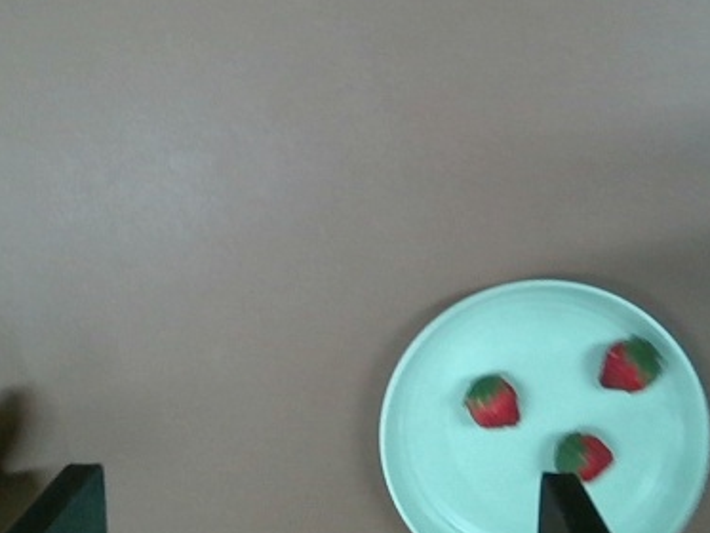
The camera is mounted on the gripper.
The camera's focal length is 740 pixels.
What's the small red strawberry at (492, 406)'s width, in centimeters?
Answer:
Maybe 3 cm.
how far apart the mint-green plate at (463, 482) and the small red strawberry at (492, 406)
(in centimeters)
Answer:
It's about 7 cm.
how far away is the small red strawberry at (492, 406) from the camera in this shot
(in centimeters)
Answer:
Around 44 cm.
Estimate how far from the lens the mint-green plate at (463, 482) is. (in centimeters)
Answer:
I'd say 48 cm.
